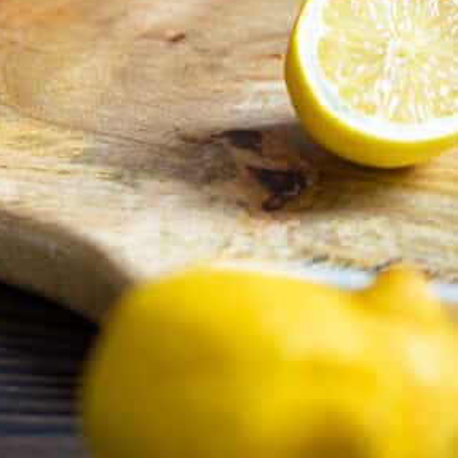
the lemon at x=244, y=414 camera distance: 59.5 cm
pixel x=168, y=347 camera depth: 60.6 cm
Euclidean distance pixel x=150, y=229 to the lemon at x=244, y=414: 18.0 cm
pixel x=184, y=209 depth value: 78.5 cm
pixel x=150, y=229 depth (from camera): 77.4 cm
